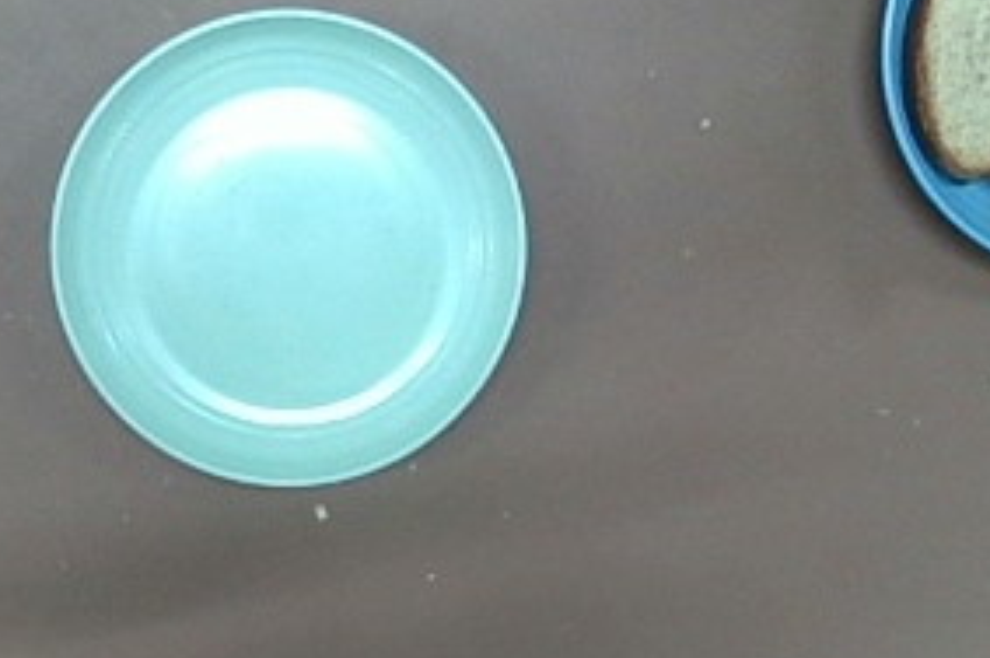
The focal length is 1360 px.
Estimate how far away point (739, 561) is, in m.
0.619
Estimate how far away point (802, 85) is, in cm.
59.1
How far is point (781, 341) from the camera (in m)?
0.606
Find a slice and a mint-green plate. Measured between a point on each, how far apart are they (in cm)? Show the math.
Slice: pixel (984, 40), depth ≈ 57.0 cm
Mint-green plate: pixel (285, 243), depth ≈ 58.3 cm
Gap across the image ≈ 30.8 cm
Depth gap = 58.3 - 57.0 = 1.3 cm
Straight-line distance = √(gap across the image² + depth gap²) = √(30.8² + 1.3²) = 30.8 cm
